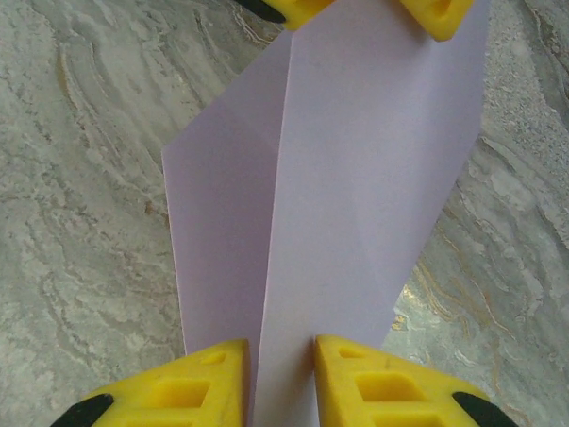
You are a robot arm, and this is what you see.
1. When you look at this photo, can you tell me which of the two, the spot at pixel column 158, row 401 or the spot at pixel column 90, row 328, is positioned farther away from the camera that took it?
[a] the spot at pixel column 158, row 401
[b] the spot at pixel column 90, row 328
b
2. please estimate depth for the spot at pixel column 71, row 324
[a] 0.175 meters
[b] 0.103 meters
b
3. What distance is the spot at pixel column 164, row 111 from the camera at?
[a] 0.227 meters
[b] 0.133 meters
b
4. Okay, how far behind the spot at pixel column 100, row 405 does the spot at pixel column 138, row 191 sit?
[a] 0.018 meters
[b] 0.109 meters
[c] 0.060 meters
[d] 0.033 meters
c
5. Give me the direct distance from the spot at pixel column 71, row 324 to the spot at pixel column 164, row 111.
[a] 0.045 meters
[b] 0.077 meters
b
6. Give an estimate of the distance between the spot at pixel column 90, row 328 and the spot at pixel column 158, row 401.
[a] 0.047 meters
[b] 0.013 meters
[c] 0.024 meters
a
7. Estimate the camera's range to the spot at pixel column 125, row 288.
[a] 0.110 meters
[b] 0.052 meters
a
